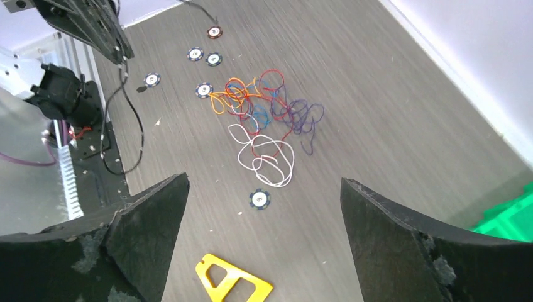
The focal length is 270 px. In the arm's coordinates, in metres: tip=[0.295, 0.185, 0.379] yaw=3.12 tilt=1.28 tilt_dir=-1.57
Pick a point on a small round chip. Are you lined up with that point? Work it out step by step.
Small round chip: pixel (259, 196)
Where the gripper would land if lowered straight down: (282, 240)
Error right in the picture ≈ -0.042 m
Error up in the picture ≈ 0.080 m
Picture right, in the arm's axes = (cos(yaw), sin(yaw)) = (cos(3.12), sin(3.12)) = (-1.000, 0.022)
Picture up, in the arm's axes = (-sin(yaw), cos(yaw)) = (-0.022, -1.000)
Move = error right × picture right + error up × picture up = -0.042 × (-1.000, 0.022) + 0.080 × (-0.022, -1.000) = (0.040, -0.081) m
Target = tip + move = (0.295, 0.185) + (0.040, -0.081) = (0.335, 0.104) m
Distance to move = √(0.040² + (-0.081)²) = 0.090 m
Lined up (within 0.02 m)? 0.090 ≥ 0.02, so no
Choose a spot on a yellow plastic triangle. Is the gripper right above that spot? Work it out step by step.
Yellow plastic triangle: pixel (237, 272)
Where the gripper would land if lowered straight down: (282, 240)
Error right in the picture ≈ -0.077 m
Error up in the picture ≈ -0.053 m
Picture right, in the arm's axes = (cos(yaw), sin(yaw)) = (cos(3.12), sin(3.12)) = (-1.000, 0.022)
Picture up, in the arm's axes = (-sin(yaw), cos(yaw)) = (-0.022, -1.000)
Move = error right × picture right + error up × picture up = -0.077 × (-1.000, 0.022) + (-0.053) × (-0.022, -1.000) = (0.078, 0.051) m
Target = tip + move = (0.295, 0.185) + (0.078, 0.051) = (0.373, 0.236) m
Distance to move = √(0.078² + 0.051²) = 0.093 m
Lined up (within 0.02 m)? 0.093 ≥ 0.02, so no
